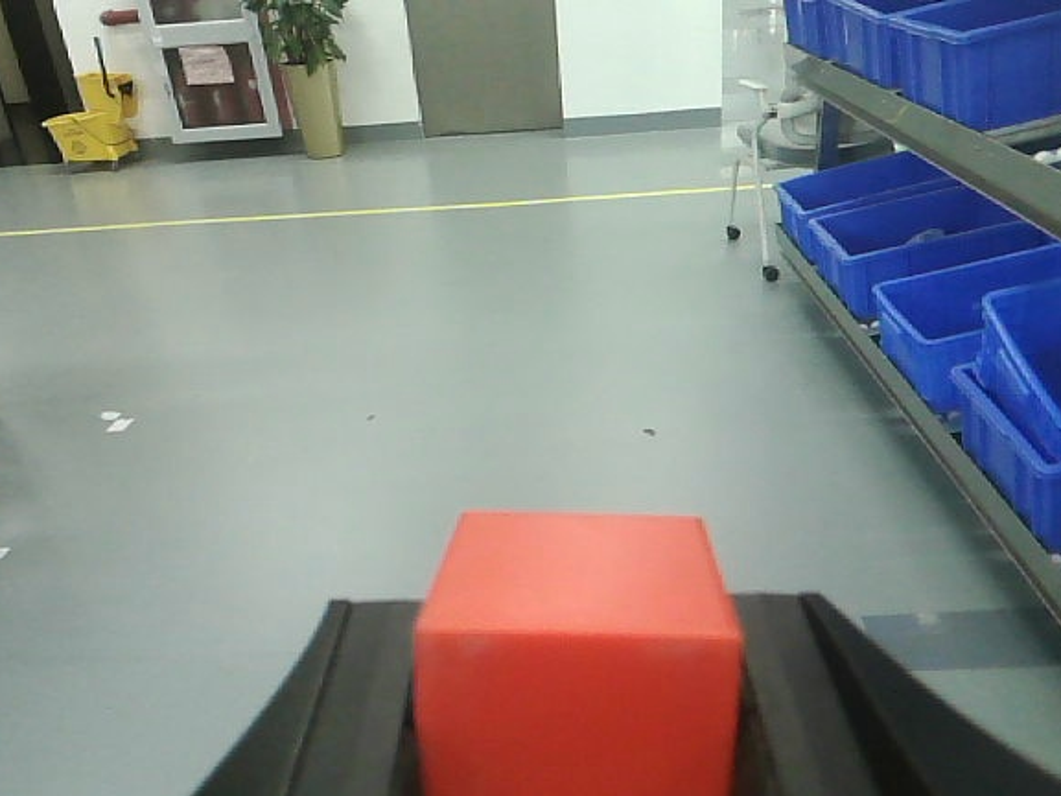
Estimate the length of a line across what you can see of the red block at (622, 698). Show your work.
True size: about 3.3 cm
Opposite edges: (415, 698), (737, 698)
Size in the image = 737 - 415 = 322 px
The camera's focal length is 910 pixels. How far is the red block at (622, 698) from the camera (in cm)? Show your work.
Depth = focal length * true size / size in the image = 910 * 3.3 / 322 = 9.3 cm
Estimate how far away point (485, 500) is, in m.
1.95
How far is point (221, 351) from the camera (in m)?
2.79
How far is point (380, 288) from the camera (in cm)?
317.0
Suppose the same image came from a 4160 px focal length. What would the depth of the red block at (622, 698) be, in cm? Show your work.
Depth = focal length * true size / size in the image = 4160 * 3.3 / 322 = 42.6 cm
